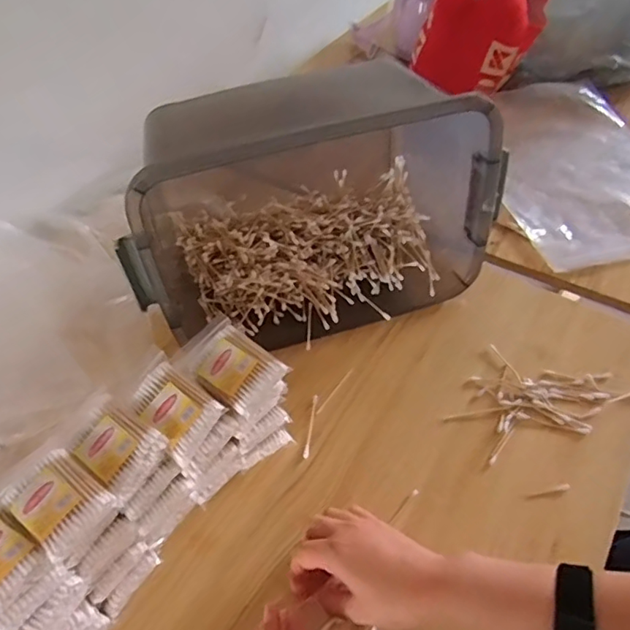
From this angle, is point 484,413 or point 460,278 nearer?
point 484,413

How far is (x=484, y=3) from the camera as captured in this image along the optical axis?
2.713 feet

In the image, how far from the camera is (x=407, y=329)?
638 mm

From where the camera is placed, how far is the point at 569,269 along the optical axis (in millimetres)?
697

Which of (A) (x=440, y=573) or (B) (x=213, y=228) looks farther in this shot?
(B) (x=213, y=228)

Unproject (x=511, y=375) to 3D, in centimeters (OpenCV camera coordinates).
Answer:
(21.7, 6.6, 59.0)

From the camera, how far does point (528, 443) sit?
542 millimetres

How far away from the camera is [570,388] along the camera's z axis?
58.1 cm

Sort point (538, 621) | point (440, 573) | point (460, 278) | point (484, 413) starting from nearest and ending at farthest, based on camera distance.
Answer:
point (538, 621), point (440, 573), point (484, 413), point (460, 278)

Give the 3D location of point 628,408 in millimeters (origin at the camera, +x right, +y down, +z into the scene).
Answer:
(330, 98, 563)

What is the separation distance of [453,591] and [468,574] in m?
0.017

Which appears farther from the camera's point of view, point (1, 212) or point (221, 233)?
point (1, 212)

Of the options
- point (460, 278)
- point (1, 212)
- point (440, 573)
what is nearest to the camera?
point (440, 573)

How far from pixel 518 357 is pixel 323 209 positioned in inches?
12.07

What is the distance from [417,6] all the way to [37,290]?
903 millimetres

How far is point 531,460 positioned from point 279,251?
1.215 feet

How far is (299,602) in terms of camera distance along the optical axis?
458 mm

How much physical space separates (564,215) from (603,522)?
451 mm

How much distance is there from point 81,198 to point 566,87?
0.835 metres

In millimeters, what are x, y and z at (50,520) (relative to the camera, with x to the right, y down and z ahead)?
(-198, 154, 401)

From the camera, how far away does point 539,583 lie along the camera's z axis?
359mm

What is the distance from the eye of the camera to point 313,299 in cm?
64.8

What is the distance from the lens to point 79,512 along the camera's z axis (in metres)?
0.402
